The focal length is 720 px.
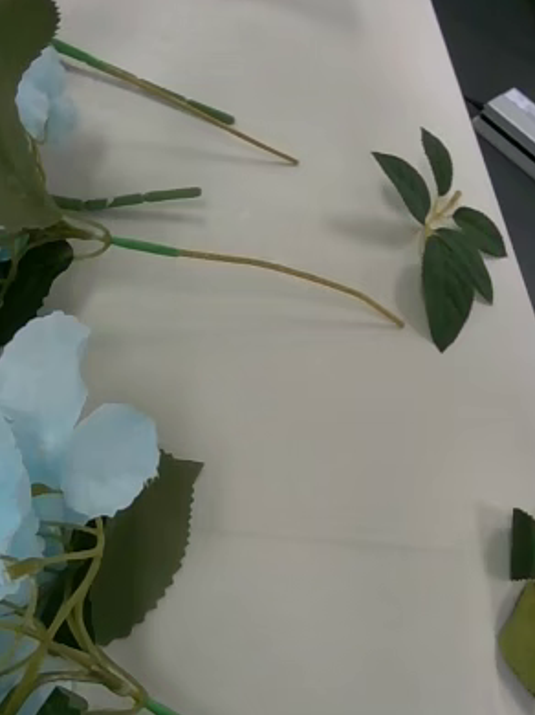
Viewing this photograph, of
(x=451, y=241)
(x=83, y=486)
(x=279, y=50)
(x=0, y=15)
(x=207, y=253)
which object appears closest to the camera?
(x=83, y=486)

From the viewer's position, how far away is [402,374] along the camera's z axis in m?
0.390

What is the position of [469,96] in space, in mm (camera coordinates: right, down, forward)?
(608, -779, 2277)

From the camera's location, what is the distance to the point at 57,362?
0.207 meters

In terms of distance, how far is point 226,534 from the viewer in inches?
11.68

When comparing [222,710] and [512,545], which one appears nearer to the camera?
[222,710]

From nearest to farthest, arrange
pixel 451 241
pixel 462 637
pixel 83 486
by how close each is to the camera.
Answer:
pixel 83 486
pixel 462 637
pixel 451 241

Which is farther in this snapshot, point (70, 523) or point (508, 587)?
point (508, 587)

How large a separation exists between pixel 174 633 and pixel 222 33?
1.392 feet

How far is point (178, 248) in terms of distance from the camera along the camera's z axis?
0.388m

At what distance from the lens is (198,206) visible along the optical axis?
1.357ft

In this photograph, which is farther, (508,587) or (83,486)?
(508,587)

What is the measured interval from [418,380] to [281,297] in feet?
0.283

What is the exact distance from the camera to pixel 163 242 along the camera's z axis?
38.7cm

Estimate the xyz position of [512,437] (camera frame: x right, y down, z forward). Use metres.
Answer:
(0.133, 0.044, 0.391)

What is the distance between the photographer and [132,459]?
0.201 meters

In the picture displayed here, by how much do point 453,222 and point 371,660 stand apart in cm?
30.4

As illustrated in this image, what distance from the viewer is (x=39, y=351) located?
0.210 m

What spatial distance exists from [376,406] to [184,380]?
3.98 inches

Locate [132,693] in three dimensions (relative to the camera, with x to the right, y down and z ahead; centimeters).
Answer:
(-4.6, 11.4, 23.0)

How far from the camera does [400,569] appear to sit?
31.6 centimetres

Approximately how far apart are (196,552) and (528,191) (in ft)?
6.747

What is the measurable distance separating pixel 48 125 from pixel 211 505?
0.195 meters
